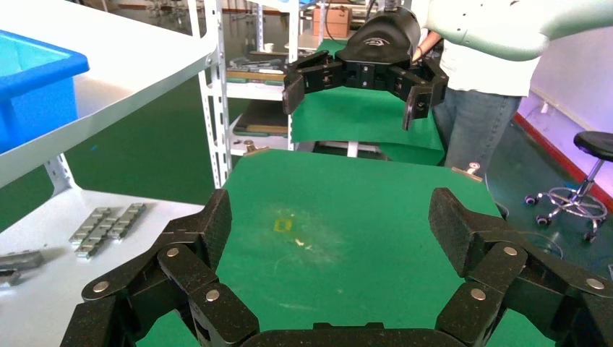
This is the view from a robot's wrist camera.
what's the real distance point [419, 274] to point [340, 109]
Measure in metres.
0.941 metres
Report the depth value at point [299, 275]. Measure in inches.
19.4 inches
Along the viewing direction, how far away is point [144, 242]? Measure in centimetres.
67.7 centimetres
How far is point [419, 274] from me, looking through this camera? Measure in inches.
19.8 inches
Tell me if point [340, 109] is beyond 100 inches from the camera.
no
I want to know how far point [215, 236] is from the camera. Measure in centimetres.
13.3 centimetres
